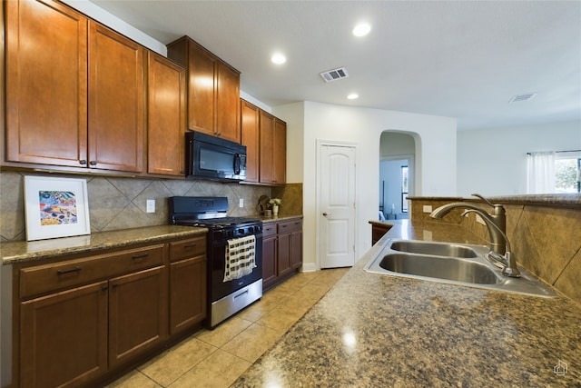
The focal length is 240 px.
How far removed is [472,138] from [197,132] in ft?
19.6

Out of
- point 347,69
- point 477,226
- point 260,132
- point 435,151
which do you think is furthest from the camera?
point 435,151

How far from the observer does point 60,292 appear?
4.12 feet

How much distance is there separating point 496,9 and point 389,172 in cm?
644

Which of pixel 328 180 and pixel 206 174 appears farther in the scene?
pixel 328 180

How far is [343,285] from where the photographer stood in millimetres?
786

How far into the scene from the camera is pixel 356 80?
121 inches

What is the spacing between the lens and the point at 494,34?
85.7 inches

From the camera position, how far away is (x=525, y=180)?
16.2 ft

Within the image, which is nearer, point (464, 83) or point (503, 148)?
point (464, 83)

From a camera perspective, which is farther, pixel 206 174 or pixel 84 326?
pixel 206 174

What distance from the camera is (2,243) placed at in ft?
4.59

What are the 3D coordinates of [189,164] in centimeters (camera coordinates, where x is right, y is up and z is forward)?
(-92, 27, 218)

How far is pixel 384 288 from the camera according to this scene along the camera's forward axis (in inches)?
30.2

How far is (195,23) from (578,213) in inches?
102

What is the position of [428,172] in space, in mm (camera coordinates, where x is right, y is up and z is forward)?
(2516, 399, 4383)

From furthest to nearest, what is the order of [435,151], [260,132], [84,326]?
[435,151] → [260,132] → [84,326]

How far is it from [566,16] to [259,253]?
342 centimetres

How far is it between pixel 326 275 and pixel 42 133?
329cm

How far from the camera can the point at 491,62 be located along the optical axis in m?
2.65

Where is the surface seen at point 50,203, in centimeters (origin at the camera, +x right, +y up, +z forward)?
(-156, -6, 156)

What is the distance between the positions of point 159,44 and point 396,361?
296cm

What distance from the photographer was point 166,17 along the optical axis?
197 cm
